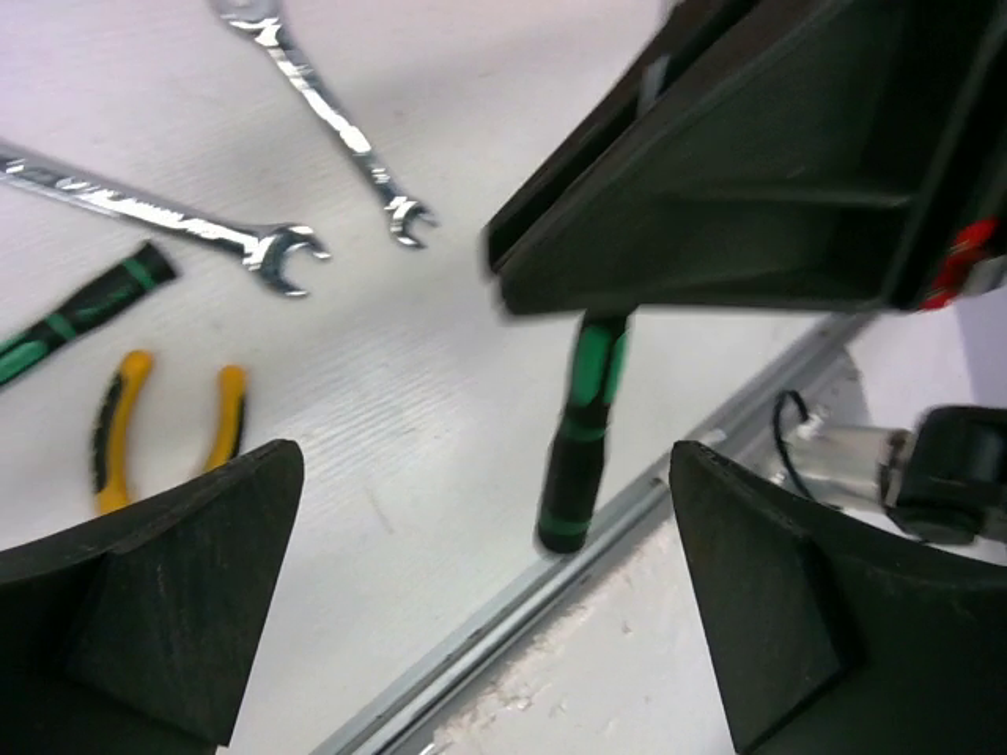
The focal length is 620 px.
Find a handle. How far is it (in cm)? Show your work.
Position in the image: (123, 283)
Edges: (67, 297), (90, 331)
Apparent size = √((90 − 67)² + (331 − 297)²) = 41 px
Physical size ≈ 1.5 cm
Distance = focal length × physical size ÷ apparent size = 620 × 1.5 ÷ 41 = 22.7 cm
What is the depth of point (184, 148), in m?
0.266
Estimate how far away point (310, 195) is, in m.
0.296
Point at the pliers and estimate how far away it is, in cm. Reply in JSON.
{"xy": [110, 478], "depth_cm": 24.7}
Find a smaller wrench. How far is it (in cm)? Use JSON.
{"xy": [268, 24], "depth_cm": 28.1}
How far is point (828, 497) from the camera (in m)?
0.460
